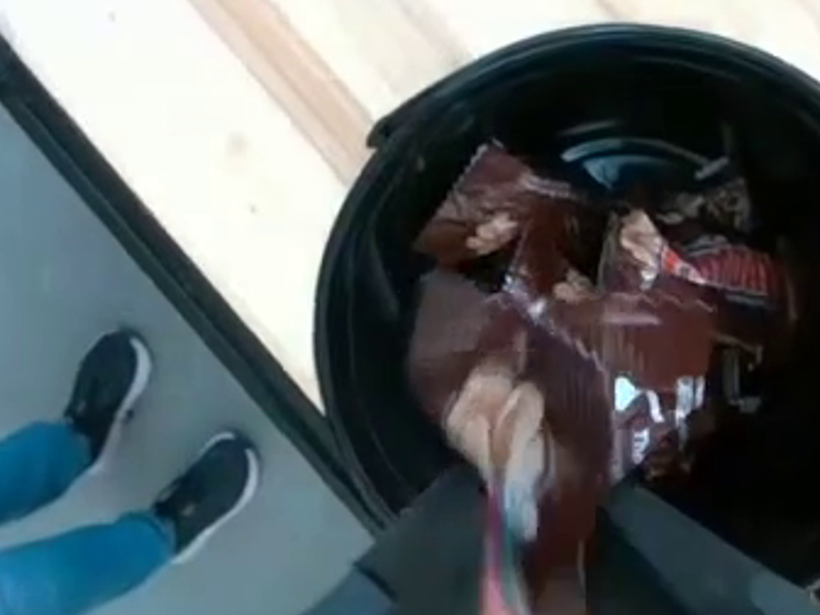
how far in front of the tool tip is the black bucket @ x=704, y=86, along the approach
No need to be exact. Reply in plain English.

Moving straight along its axis, the tool tip reaches the level of the black bucket @ x=704, y=86 after 11 centimetres.

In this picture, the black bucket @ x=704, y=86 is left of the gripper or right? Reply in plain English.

Compared with the jaws, the black bucket @ x=704, y=86 is off to the right.

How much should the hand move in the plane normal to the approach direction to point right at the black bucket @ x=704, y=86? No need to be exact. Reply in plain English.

The sideways and vertical offset from the gripper's axis to the black bucket @ x=704, y=86 is 4 centimetres to the right and 5 centimetres up.

